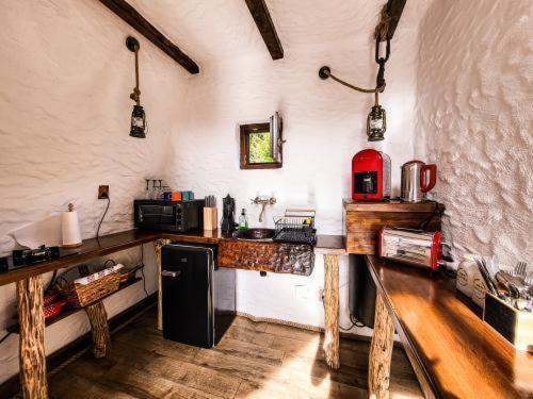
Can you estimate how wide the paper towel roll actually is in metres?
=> 0.12 m
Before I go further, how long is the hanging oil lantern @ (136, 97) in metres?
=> 0.69 m
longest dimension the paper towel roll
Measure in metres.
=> 0.27 m
